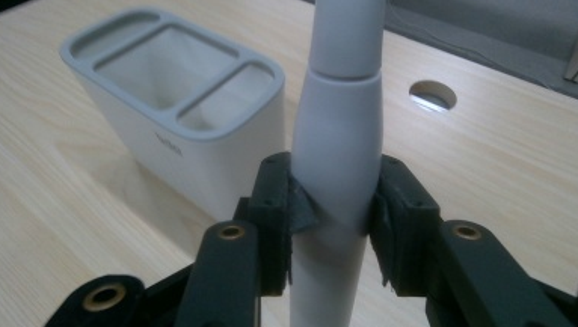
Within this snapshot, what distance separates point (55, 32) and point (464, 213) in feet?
1.684

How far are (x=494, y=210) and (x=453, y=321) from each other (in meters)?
0.244

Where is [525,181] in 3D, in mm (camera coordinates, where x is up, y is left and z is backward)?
(-16, -210, -283)

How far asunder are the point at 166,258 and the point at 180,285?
200mm

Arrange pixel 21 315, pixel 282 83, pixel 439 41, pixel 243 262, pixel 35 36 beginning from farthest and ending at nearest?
pixel 439 41 > pixel 35 36 > pixel 21 315 > pixel 282 83 > pixel 243 262

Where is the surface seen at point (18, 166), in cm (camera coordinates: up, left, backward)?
(-0.3, 24.3, -30.0)

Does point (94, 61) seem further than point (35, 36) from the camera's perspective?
No

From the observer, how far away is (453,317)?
6.6 centimetres

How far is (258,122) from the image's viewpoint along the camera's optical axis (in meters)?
0.185

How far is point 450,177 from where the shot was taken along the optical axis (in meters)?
0.287

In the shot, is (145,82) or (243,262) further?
(145,82)

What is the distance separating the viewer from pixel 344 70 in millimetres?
71

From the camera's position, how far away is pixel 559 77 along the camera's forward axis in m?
1.408

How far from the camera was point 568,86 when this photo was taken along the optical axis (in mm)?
1365

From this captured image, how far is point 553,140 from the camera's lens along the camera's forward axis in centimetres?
30.9

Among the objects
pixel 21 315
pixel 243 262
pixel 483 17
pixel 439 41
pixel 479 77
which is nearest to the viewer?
pixel 243 262

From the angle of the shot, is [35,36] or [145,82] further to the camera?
[35,36]

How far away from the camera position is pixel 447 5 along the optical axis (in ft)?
5.797

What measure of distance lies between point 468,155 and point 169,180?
26.7 cm

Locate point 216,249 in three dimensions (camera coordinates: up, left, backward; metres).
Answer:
(-0.017, 0.014, -0.064)

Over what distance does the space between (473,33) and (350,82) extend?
190.9 cm

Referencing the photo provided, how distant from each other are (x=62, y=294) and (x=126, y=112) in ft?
0.468

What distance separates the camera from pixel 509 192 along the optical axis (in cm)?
27.7
